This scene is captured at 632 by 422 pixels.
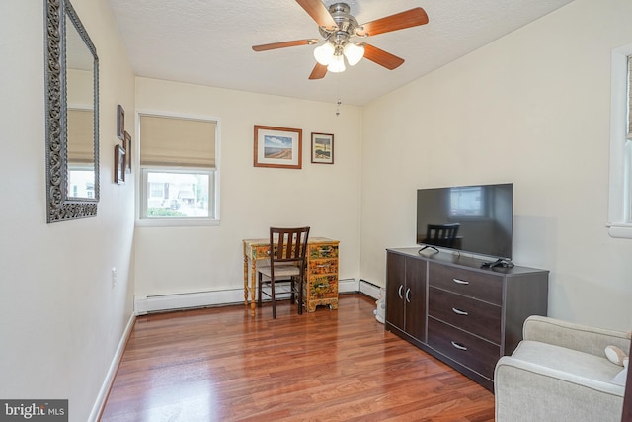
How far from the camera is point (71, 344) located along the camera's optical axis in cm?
142

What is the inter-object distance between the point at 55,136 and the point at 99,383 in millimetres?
1517

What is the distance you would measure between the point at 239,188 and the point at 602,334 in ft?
11.6

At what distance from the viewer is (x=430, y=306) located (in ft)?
9.02

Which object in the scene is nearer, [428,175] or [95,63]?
[95,63]

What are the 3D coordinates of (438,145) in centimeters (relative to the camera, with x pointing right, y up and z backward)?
(125, 66, -329)

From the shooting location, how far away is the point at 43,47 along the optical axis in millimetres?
1133

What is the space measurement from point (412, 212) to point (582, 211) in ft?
5.49

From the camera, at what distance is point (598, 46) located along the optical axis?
202cm

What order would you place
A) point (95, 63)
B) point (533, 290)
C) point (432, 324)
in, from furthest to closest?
point (432, 324), point (533, 290), point (95, 63)

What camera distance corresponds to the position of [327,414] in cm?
195

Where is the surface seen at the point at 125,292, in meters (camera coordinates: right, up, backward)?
(-1.75, -0.74, -2.98)

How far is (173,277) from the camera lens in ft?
12.5

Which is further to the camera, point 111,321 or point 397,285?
point 397,285

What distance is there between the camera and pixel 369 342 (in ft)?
9.86

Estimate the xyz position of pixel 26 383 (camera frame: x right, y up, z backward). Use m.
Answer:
(-0.90, -0.54, -1.01)

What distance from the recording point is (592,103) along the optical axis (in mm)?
2049

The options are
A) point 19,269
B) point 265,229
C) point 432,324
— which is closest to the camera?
point 19,269

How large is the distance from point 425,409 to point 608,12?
268 centimetres

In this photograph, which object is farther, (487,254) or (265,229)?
(265,229)

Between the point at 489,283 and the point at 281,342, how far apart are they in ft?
5.95

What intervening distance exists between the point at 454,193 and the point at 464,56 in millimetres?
1284

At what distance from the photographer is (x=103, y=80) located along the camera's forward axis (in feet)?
6.75
